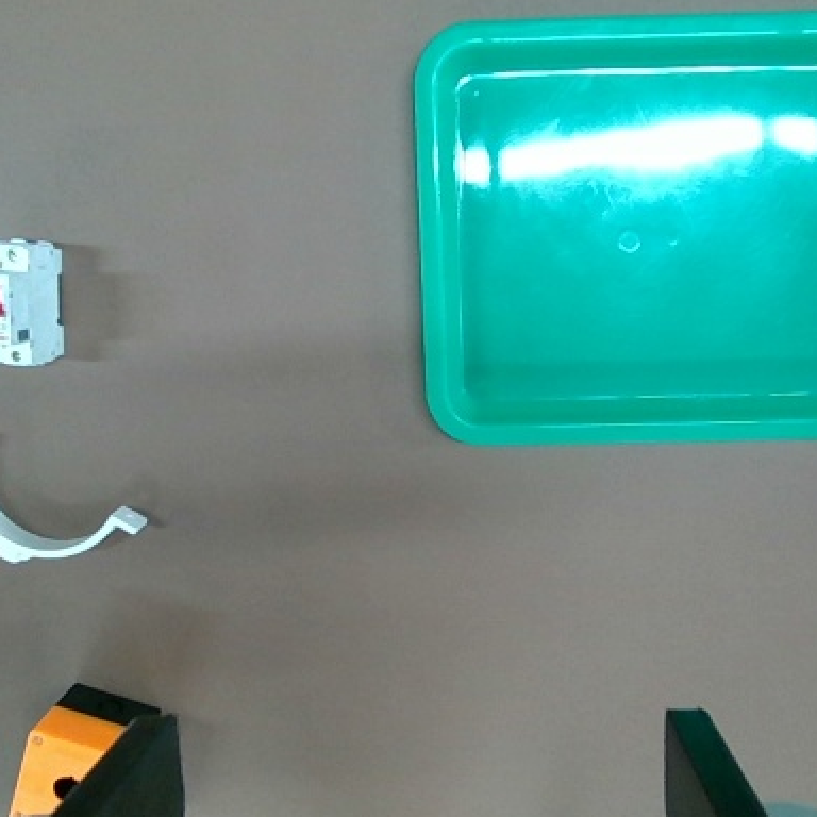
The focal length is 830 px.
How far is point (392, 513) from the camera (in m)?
0.592
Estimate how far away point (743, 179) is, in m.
0.535
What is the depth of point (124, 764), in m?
0.129
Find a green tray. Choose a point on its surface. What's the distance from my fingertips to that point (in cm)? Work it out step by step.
Where the fingertips would meet: pixel (423, 726), depth ≈ 16.4 cm
Green tray: pixel (681, 211), depth ≈ 54.1 cm
Ahead = object depth - fingertip depth = 54.1 - 16.4 = 37.7 cm
Right of the fingertips ≈ 14.5 cm
Down from the fingertips ≈ -20.1 cm
Distance = sqrt(ahead^2 + right^2 + down^2) = sqrt(37.7^2 + 14.5^2 + (-20.1)^2) = 45.1 cm
